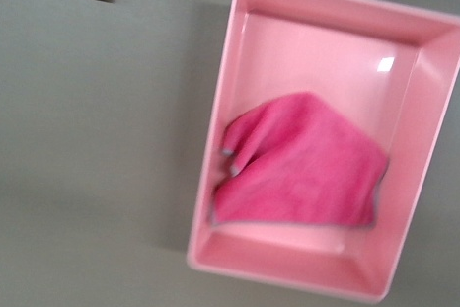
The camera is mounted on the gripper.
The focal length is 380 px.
Would the robot find the cloth @ x=305, y=167 too wide for its fingers, which open to 0.1 metres? Answer yes or no. Answer: Yes
To reach the pink bin @ x=382, y=60, does the cloth @ x=305, y=167 need to go left or right, judging by the image? Answer: Right
Which is it in the photo: is the pink bin @ x=382, y=60 up or down from the cloth @ x=305, y=167? Answer: Up
